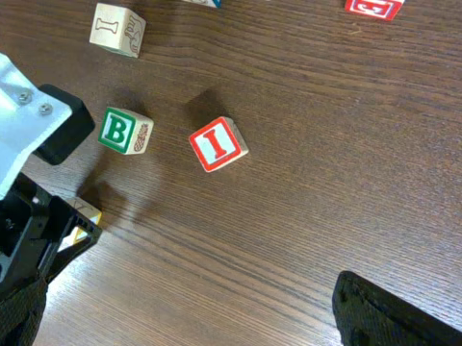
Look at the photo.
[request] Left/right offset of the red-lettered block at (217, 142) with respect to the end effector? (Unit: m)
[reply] Right: 0.020 meters
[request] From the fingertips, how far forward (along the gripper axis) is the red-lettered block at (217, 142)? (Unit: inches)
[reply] 5.4 inches
